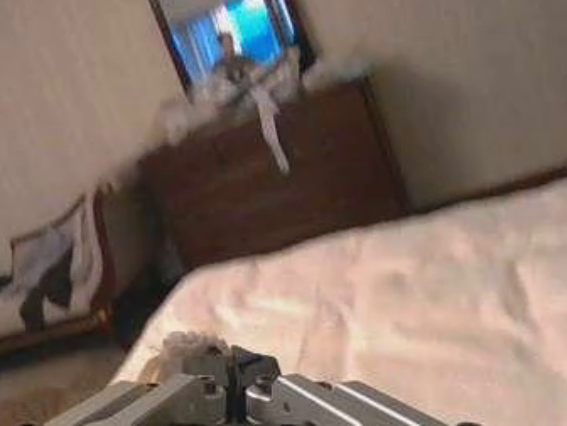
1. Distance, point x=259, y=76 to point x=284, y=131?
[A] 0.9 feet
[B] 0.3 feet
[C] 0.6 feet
[A]
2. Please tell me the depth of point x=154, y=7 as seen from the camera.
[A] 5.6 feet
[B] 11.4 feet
[B]
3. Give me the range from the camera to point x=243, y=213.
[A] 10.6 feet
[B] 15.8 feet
[A]
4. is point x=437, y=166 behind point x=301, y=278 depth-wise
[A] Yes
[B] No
[A]
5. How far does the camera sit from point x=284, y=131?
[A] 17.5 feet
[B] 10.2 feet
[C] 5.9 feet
[B]
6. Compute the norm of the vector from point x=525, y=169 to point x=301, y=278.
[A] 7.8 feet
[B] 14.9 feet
[A]
